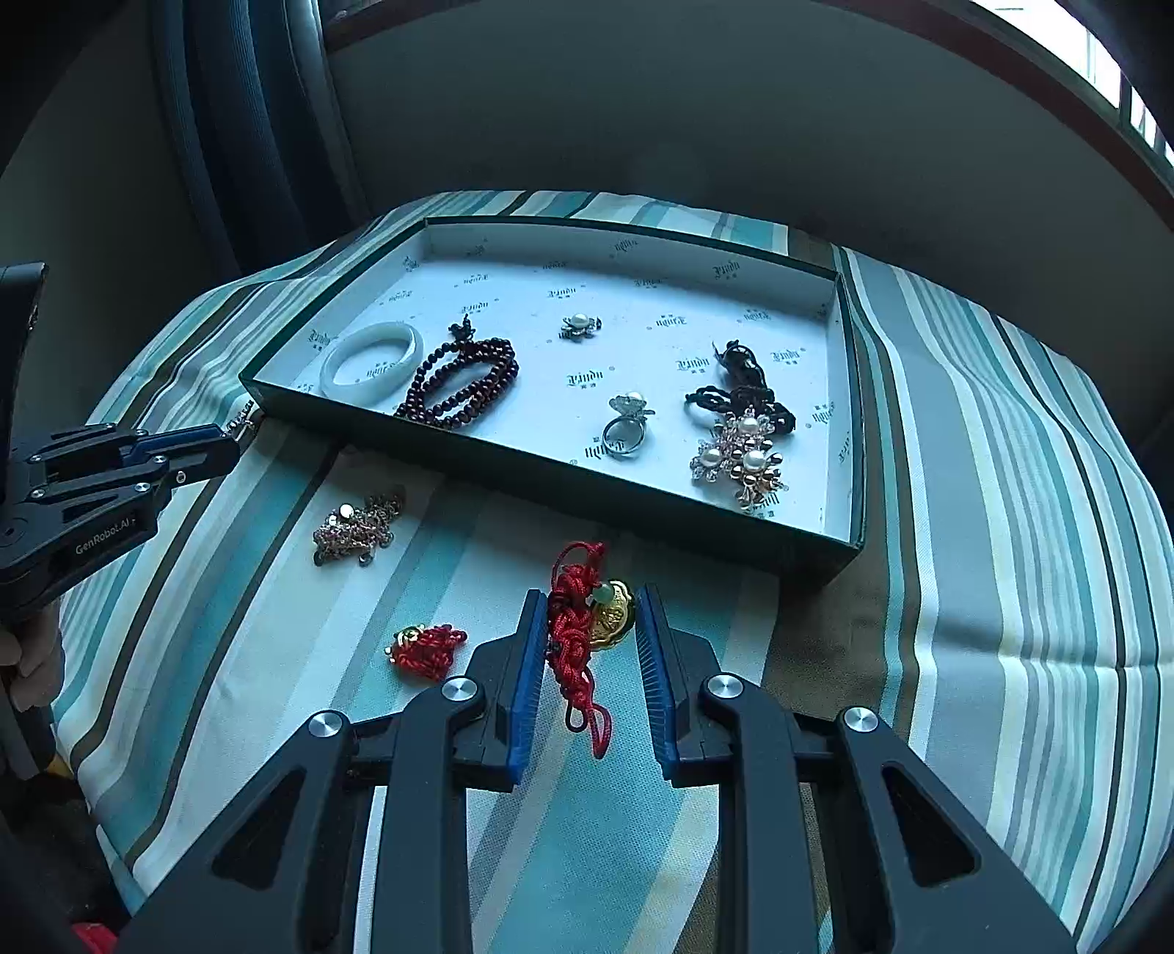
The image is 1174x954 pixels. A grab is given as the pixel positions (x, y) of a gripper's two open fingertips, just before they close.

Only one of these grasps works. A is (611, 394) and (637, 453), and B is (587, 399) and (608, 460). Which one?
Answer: A

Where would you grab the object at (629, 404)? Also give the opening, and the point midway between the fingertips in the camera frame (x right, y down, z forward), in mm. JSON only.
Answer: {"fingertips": [[607, 382], [659, 465]], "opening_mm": 58, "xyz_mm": [18, -34, 208]}

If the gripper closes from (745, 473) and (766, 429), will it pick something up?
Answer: No

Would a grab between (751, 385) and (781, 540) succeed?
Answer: No

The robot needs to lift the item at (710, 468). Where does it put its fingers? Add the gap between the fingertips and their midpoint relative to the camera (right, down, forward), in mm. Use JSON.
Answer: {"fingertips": [[671, 448], [786, 450]], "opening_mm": 55, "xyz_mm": [62, -19, 195]}

